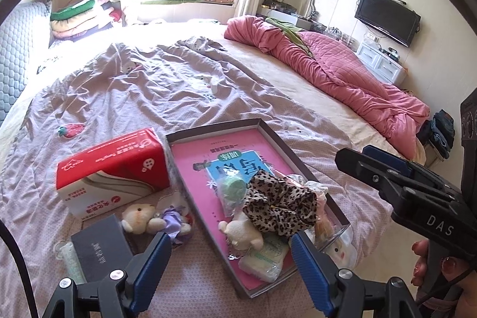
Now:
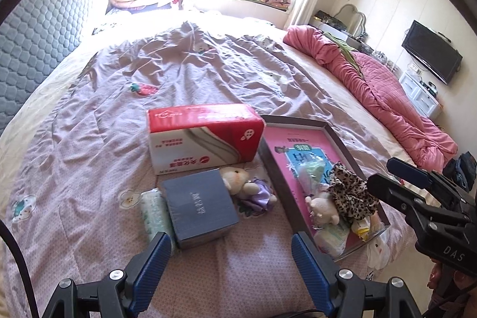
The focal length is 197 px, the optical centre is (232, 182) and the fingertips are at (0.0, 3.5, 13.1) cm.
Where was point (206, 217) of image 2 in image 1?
[107, 266]
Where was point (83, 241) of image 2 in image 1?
[36, 293]
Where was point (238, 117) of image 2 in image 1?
[135, 148]
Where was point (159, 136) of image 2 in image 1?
[64, 191]
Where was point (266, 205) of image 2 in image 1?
[175, 238]
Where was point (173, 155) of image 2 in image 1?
[84, 202]
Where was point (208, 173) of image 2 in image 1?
[105, 220]
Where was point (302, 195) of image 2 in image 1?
[222, 216]
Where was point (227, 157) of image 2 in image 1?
[138, 191]
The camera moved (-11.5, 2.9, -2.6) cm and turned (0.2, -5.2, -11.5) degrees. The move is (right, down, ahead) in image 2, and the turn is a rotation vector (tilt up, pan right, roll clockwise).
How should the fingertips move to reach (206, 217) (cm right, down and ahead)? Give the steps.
In image 1: (107, 266)
Lens distortion: too large to triangulate
Estimated depth: about 21.5 cm
Right of the camera = (x - centre x) * depth / focal length = (206 - 232) * 21.5 / 197 = -2.8 cm
Down from the camera = (y - centre y) * depth / focal length = (217 - 182) * 21.5 / 197 = 3.8 cm
Offset = (right, down, depth) - fingertips = (-2.8, 3.8, 21.5) - (0.0, 3.5, 13.1) = (-2.8, 0.3, 8.4) cm
Between the fingers? no
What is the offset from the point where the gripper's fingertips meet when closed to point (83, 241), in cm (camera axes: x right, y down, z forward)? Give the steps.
In image 1: (36, 293)
Lens distortion: too large to triangulate
Estimated depth: about 19.6 cm
Right of the camera: about -19.7 cm
Down from the camera: about 7.8 cm
Offset = (right, down, depth) - fingertips = (-19.7, 7.8, 19.6) - (0.0, 3.5, 13.1) = (-19.7, 4.3, 6.5) cm
Between the fingers? no
